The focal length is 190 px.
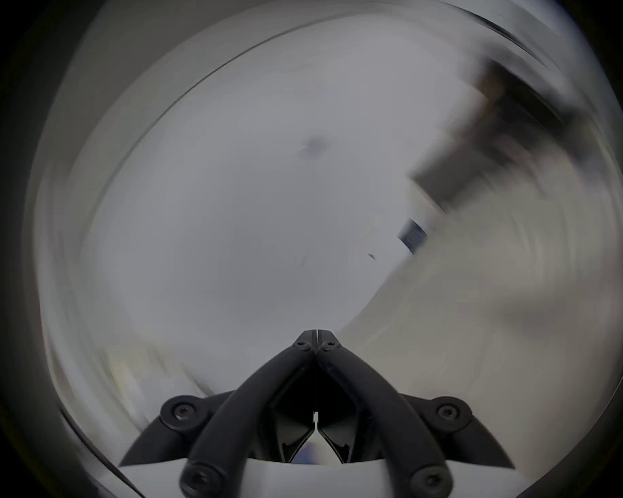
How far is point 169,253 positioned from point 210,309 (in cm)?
52.8

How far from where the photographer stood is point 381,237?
1.16 m

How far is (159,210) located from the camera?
1200 millimetres

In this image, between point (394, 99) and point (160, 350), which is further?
point (394, 99)

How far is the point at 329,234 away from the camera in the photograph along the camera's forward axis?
1.17m

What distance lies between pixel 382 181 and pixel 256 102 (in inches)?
45.02

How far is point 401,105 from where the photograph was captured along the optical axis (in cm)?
117.5

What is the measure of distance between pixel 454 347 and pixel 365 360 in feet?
1.01

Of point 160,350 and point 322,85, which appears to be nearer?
point 160,350

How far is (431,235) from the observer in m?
1.16

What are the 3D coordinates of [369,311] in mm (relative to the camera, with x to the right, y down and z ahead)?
(317, 342, 989)

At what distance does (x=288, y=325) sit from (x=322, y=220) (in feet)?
2.29

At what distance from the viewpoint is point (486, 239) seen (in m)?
0.66

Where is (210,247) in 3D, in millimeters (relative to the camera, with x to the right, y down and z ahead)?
(-676, -11, 1185)

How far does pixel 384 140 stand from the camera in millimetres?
1169

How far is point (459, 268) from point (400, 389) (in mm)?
588

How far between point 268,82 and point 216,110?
19.84 inches

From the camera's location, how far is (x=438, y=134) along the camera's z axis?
116.2 centimetres

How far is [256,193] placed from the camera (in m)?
1.18

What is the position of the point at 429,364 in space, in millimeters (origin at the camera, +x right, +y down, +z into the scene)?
(309, 307, 386)
